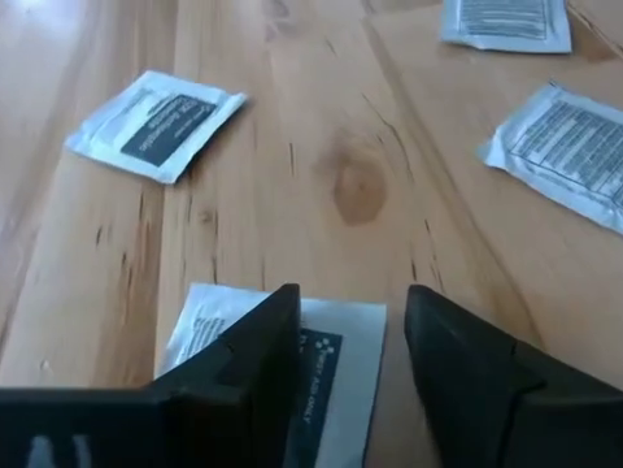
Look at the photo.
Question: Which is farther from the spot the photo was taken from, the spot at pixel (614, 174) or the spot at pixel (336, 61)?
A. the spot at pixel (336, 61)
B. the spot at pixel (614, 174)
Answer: A

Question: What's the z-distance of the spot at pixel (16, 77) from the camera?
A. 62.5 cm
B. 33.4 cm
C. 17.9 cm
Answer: C

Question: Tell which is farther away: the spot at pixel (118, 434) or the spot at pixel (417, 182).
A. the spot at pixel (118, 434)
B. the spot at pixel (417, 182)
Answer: B

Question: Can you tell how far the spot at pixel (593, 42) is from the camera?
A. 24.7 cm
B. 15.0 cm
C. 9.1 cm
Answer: B

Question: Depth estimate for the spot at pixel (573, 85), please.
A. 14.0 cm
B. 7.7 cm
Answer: A

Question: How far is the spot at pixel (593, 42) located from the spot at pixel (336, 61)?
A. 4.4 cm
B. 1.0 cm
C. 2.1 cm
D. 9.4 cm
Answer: D

